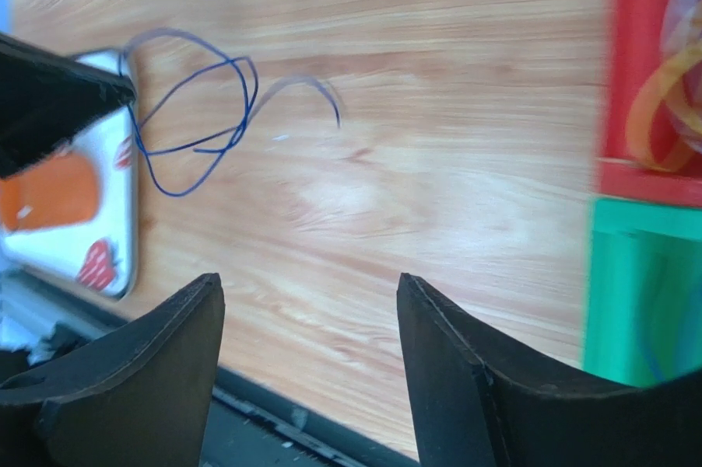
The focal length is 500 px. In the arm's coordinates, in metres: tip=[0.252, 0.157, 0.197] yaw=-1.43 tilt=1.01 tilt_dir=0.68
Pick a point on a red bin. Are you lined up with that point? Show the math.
Red bin: pixel (620, 116)
Going straight down, the gripper lands at: (509, 234)
Gap right in the picture ≈ 0.059 m
Gap up in the picture ≈ 0.058 m
Picture right, in the arm's axes = (cos(yaw), sin(yaw)) = (cos(-1.43), sin(-1.43)) = (0.140, -0.990)
Picture up, in the arm's axes = (-sin(yaw), cos(yaw)) = (0.990, 0.140)
Move = gap right * picture right + gap up * picture up = 0.059 * (0.140, -0.990) + 0.058 * (0.990, 0.140) = (0.066, -0.050) m
New position = tip + move = (0.252, 0.157) + (0.066, -0.050) = (0.318, 0.107) m
Distance to move = sqrt(0.066^2 + (-0.050)^2) = 0.083 m
Lined up (within 0.02 m)? 0.083 >= 0.02, so no
